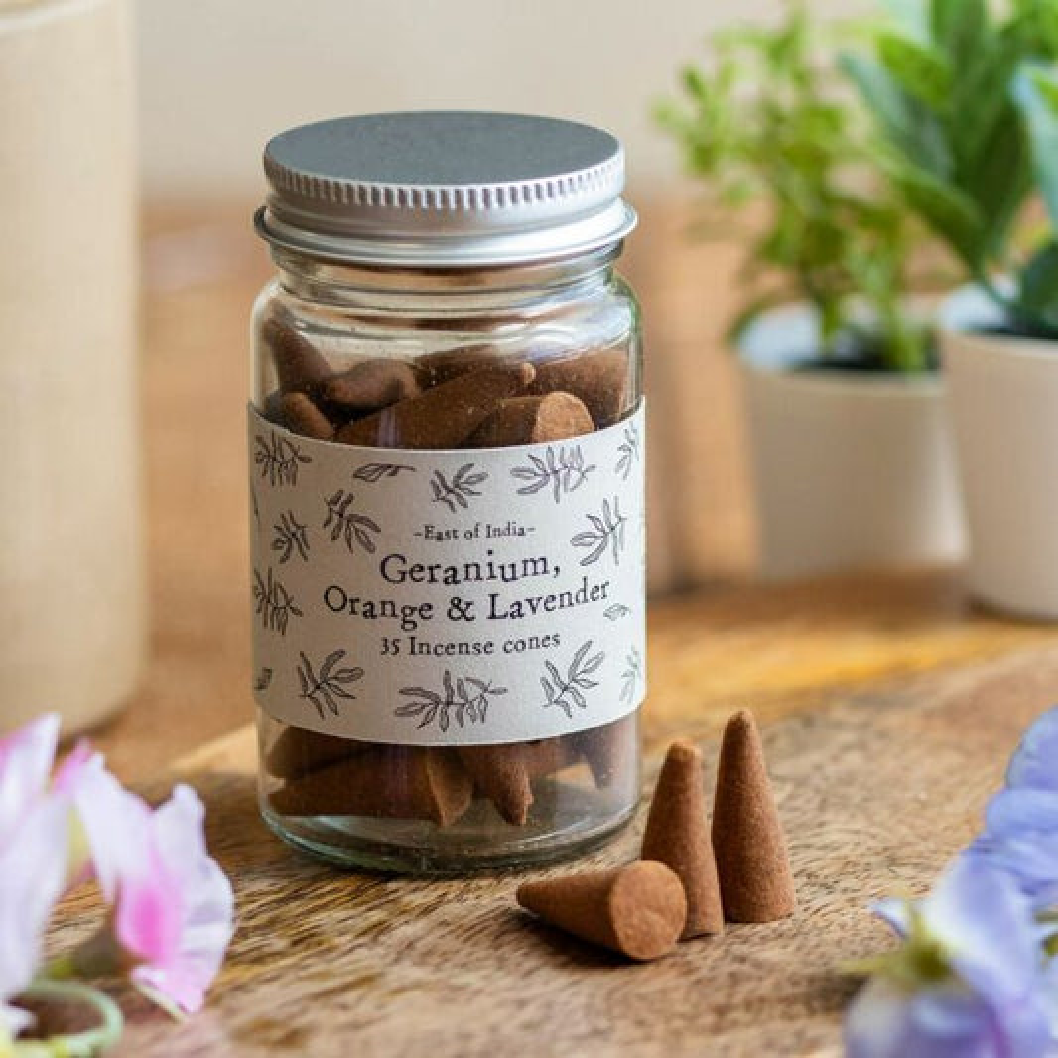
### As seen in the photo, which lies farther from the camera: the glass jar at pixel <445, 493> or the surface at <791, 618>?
the surface at <791, 618>

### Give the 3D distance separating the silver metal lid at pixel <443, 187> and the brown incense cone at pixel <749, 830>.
around 9.9 cm

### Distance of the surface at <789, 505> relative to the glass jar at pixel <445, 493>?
around 22.5 cm

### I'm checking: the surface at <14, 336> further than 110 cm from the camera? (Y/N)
N

